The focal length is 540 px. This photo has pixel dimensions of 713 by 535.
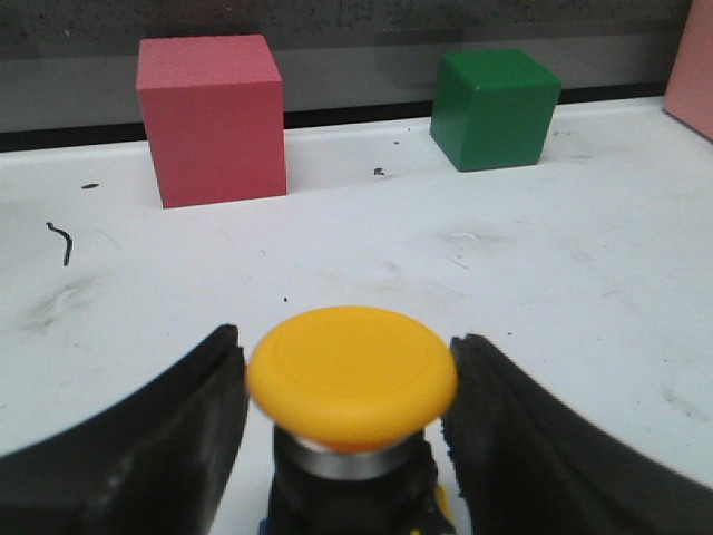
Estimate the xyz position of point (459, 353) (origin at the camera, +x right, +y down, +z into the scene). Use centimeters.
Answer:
(2.0, 2.2, 10.8)

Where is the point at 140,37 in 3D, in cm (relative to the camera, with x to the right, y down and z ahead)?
(-10.9, -10.3, 27.8)

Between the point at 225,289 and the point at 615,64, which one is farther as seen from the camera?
the point at 615,64

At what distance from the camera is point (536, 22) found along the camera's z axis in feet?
1.079

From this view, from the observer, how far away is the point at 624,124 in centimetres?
35.4

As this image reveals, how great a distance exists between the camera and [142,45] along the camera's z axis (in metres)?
0.259

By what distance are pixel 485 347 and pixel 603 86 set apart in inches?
13.05

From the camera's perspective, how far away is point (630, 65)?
0.369 m

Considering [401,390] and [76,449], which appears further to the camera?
[401,390]

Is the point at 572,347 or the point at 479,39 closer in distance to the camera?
the point at 572,347

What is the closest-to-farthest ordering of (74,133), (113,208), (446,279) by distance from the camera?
(446,279) < (113,208) < (74,133)

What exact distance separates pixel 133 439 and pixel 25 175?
0.828ft

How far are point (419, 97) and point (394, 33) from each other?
4.7cm

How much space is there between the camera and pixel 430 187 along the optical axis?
286mm

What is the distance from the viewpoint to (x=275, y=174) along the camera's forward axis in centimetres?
26.3

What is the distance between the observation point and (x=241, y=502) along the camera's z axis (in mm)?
152

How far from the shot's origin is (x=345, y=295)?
0.718 feet

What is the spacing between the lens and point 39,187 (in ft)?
0.880

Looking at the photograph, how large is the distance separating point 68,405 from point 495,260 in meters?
0.172

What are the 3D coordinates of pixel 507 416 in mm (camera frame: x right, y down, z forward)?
(24, 28, 87)

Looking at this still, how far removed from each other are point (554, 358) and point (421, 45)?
0.201m

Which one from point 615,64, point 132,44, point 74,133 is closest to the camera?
point 132,44

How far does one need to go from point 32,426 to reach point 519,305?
0.573 ft
